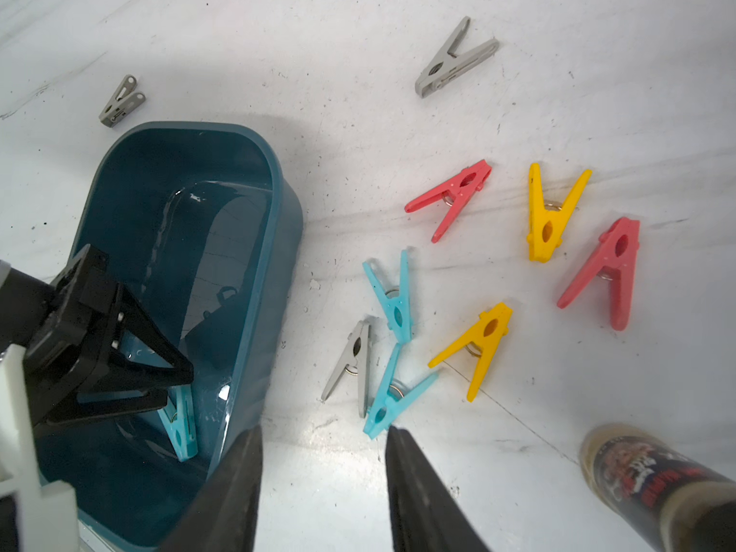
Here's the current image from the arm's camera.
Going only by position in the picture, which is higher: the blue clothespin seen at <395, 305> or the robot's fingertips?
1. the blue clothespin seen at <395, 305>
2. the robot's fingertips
1
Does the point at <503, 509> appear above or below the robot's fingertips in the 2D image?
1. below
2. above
1
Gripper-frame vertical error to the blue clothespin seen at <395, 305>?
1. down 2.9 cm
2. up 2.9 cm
1
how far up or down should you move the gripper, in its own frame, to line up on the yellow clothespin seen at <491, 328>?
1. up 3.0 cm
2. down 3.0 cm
2
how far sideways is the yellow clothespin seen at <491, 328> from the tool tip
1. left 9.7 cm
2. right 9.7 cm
2
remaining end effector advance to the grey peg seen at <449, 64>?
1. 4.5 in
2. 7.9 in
2
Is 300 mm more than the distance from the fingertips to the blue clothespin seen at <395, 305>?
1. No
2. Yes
2
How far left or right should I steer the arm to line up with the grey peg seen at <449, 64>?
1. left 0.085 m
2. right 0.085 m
2
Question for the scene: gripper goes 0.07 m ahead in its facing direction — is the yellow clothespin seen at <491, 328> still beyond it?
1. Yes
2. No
1
